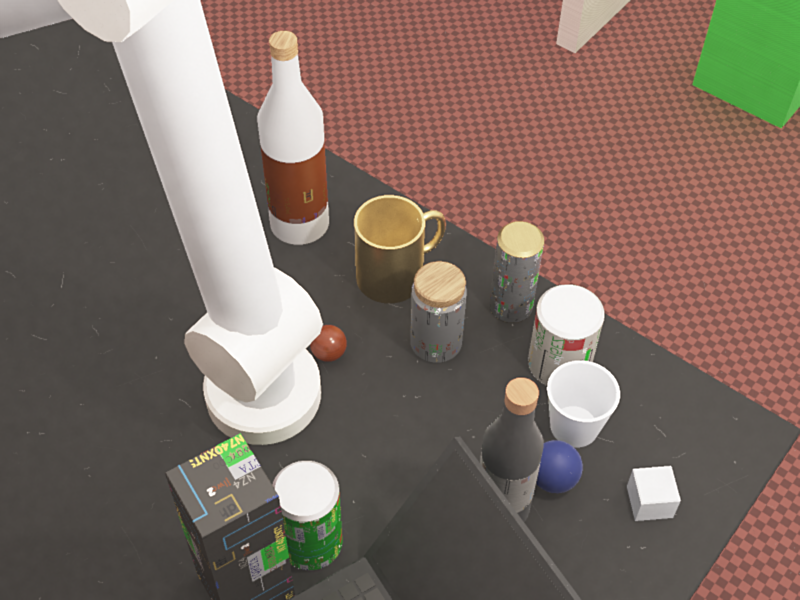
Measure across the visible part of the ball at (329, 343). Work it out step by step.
Actual span ≈ 3.9 cm
Opposite edges: (320, 358), (339, 330)
Apparent span = √((339 − 320)² + (358 − 330)²) = 34 px
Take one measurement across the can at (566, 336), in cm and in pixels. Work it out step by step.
Actual span ≈ 7.1 cm
Opposite edges: (533, 330), (597, 342)
Apparent span = √((597 − 533)² + (342 − 330)²) = 65 px
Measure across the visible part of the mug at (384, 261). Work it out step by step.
Actual span ≈ 12.9 cm
Opposite edges: (370, 298), (409, 200)
Apparent span = √((409 − 370)² + (298 − 200)²) = 105 px
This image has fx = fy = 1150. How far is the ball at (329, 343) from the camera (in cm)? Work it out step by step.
Depth = focal length × actual span / apparent span = 1150 × 3.9 / 34 = 131.9 cm
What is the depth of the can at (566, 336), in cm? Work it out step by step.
Depth = focal length × actual span / apparent span = 1150 × 7.1 / 65 = 125.6 cm
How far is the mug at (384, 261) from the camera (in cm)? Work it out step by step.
Depth = focal length × actual span / apparent span = 1150 × 12.9 / 105 = 141.3 cm
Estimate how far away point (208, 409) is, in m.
1.292
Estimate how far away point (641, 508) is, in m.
1.210
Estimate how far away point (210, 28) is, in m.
3.122
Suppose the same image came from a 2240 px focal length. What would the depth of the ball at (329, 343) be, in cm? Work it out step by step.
Depth = focal length × actual span / apparent span = 2240 × 3.9 / 34 = 256.9 cm
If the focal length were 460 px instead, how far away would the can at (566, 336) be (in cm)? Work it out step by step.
Depth = focal length × actual span / apparent span = 460 × 7.1 / 65 = 50.2 cm
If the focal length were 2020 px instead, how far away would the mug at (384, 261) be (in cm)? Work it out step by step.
Depth = focal length × actual span / apparent span = 2020 × 12.9 / 105 = 248.2 cm
